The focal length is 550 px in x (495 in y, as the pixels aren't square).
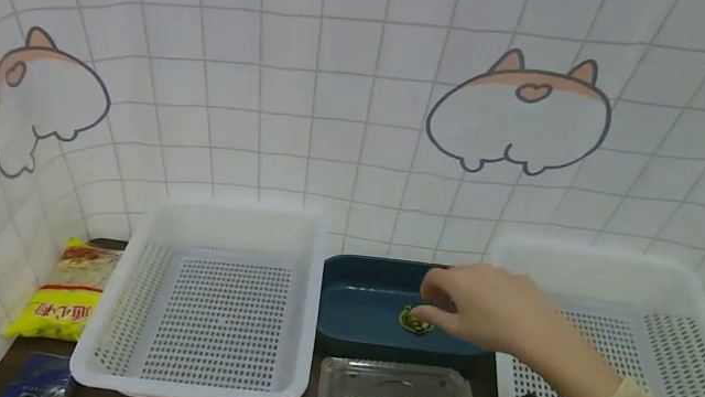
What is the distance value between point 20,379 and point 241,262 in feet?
1.158

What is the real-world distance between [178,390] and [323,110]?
0.413 meters

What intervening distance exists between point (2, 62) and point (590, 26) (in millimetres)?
633

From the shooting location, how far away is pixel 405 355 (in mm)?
715

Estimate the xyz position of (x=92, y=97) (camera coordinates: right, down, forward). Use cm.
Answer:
(-34.1, -14.6, 69.7)

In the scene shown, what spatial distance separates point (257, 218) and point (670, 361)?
1.981 ft

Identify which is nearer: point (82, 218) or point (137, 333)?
point (137, 333)

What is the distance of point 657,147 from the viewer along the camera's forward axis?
703 millimetres

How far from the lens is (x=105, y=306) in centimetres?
65.0

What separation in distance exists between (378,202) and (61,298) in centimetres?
47.2

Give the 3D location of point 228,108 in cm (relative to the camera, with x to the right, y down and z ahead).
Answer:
(-16.6, -13.1, 72.2)

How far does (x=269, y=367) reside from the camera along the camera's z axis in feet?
2.339

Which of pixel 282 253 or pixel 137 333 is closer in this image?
pixel 137 333

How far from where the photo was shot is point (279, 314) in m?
0.786

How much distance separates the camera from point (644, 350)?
0.800 meters

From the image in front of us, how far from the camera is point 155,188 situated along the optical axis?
32.42 inches

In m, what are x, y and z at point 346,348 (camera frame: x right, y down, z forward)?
(-0.009, 0.223, 0.725)

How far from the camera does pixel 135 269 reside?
0.731 meters

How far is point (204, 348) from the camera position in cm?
71.9

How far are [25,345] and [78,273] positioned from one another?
5.05 inches
